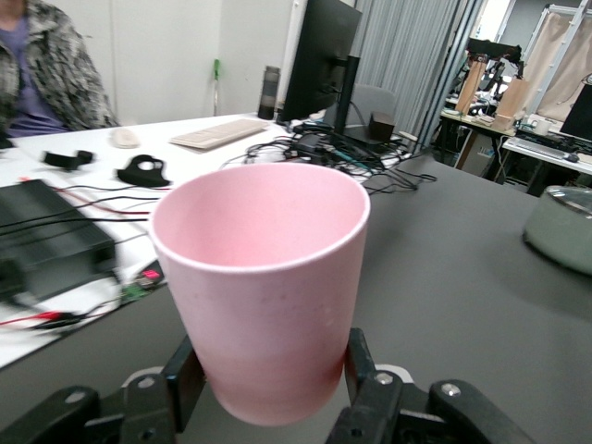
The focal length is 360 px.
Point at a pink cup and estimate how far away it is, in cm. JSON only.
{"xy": [260, 242], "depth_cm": 15.7}
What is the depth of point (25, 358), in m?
0.39
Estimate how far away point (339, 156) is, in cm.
112.3
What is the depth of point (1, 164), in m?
0.76
